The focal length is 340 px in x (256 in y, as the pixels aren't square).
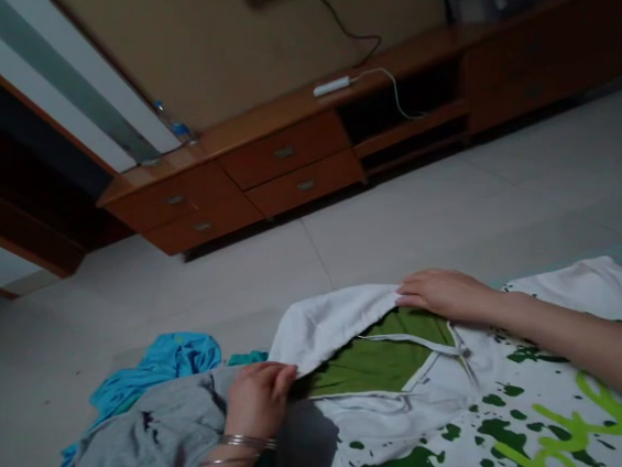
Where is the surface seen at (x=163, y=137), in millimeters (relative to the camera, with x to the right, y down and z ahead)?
(-616, -513, 1670)

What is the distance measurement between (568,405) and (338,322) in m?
0.275

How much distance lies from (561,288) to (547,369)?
13.3 centimetres

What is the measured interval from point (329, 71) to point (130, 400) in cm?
171.0

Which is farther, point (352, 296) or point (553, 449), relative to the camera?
point (352, 296)

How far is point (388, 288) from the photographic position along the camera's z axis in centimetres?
48.1

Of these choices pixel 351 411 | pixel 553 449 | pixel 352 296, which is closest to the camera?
pixel 553 449

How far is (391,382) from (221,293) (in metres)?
1.224

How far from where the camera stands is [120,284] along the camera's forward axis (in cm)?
204.0

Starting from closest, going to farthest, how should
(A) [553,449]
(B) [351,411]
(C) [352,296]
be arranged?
(A) [553,449] < (B) [351,411] < (C) [352,296]

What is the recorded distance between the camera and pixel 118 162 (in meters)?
1.768

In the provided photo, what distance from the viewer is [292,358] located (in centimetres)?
43.2

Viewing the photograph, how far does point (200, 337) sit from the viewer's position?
54.2 centimetres

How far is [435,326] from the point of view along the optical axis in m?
0.393

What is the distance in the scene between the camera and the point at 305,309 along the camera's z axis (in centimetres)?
47.7

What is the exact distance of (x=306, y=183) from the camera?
60.55 inches

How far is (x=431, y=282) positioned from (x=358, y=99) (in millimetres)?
1292

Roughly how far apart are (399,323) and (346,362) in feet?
0.317

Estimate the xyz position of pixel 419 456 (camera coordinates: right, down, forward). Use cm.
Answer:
(10.3, 27.9, 26.7)

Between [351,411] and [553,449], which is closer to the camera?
[553,449]

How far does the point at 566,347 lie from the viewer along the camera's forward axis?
0.803 ft

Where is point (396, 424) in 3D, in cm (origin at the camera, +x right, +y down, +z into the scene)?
(8.5, 25.2, 29.3)
